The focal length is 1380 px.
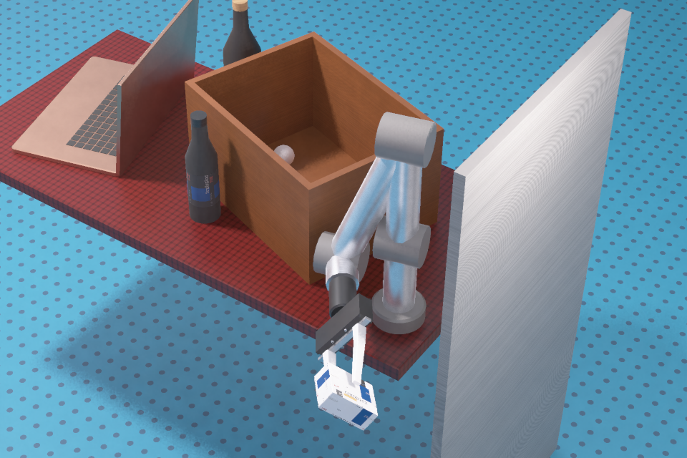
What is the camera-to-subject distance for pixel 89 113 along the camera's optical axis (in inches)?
112.56

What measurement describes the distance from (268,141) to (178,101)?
248 mm

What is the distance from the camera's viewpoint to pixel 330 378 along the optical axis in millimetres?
2129

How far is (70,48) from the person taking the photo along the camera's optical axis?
13.926ft

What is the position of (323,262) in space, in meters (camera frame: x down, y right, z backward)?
(0.057, -0.034, -2.371)

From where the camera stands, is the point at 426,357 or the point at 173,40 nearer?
the point at 173,40

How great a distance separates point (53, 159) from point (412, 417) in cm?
99.6

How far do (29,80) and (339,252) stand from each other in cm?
204.7

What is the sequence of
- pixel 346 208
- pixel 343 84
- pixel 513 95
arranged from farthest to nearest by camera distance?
1. pixel 513 95
2. pixel 343 84
3. pixel 346 208

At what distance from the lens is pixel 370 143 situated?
8.821 ft

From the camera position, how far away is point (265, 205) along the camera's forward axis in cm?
250.6

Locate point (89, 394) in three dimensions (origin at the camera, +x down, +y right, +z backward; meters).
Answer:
(0.379, -0.581, -3.153)

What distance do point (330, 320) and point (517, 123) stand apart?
470 millimetres

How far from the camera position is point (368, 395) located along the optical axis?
2167 mm

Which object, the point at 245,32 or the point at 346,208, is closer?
the point at 346,208

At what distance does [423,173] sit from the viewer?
2.517m

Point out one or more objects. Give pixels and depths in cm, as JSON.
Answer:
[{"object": "bottle", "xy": [202, 172], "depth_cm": 253.4}, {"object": "box", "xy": [345, 396], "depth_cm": 211.7}]

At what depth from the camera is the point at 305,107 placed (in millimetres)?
2808
